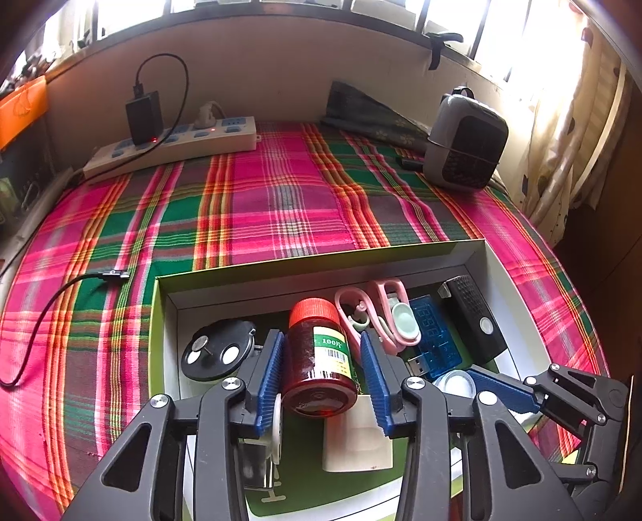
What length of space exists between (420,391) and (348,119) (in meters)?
0.413

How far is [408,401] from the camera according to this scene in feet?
0.241

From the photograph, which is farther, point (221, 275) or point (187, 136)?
point (187, 136)

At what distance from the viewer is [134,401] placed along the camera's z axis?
0.327 ft

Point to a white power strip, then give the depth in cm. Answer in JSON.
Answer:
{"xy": [173, 144], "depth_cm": 23.5}

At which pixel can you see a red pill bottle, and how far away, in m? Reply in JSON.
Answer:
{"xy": [317, 361], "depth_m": 0.095}

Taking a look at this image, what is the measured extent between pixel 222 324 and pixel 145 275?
0.278 ft

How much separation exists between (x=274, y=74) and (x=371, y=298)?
0.363 metres

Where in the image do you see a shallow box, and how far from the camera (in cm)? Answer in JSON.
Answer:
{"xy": [321, 265], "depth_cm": 14.4}

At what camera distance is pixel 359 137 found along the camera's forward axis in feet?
1.174

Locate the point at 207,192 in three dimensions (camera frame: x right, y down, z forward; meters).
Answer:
(-0.110, -0.078, 0.214)

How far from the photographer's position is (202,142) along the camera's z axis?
0.814 ft

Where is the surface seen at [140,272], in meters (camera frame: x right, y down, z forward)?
(-0.136, 0.000, 0.151)

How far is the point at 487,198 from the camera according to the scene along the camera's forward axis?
0.319 meters

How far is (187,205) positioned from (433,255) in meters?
0.215

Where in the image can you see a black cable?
(116,275)

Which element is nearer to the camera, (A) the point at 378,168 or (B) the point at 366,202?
(B) the point at 366,202

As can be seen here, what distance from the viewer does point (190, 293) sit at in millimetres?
130

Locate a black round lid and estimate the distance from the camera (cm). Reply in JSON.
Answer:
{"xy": [217, 353], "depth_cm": 10.8}

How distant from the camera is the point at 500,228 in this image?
27.1cm

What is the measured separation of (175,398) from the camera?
0.331ft
